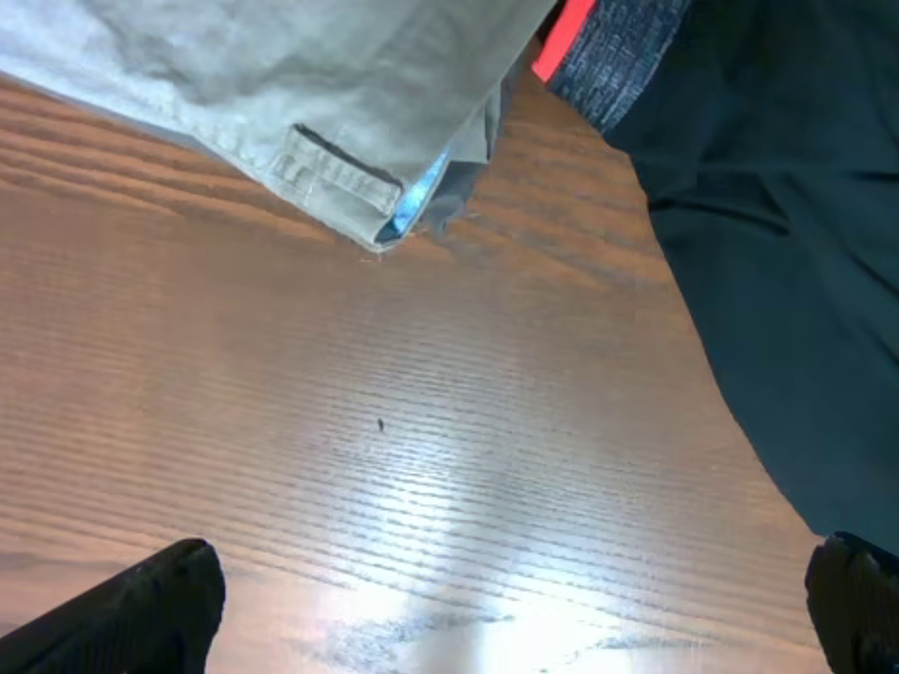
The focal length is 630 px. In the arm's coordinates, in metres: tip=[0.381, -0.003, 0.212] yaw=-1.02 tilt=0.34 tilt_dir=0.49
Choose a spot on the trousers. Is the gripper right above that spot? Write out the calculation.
Trousers: at (859, 253)
Where the gripper would land: (505, 362)
Offset right in the picture ≈ 0.169 m
Offset up in the picture ≈ 0.056 m
Picture right, in the arm's axes = (cos(yaw), sin(yaw)) = (cos(-1.02), sin(-1.02)) = (0.523, -0.852)
Picture up, in the arm's axes = (-sin(yaw), cos(yaw)) = (0.852, 0.523)
Move = offset right × picture right + offset up × picture up = 0.169 × (0.523, -0.852) + 0.056 × (0.852, 0.523) = (0.136, -0.115) m
New position = tip + move = (0.381, -0.003) + (0.136, -0.115) = (0.517, -0.118) m
Distance to move = √(0.136² + (-0.115)²) = 0.178 m
Lined up (within 0.02 m)? 0.178 ≥ 0.02, so no
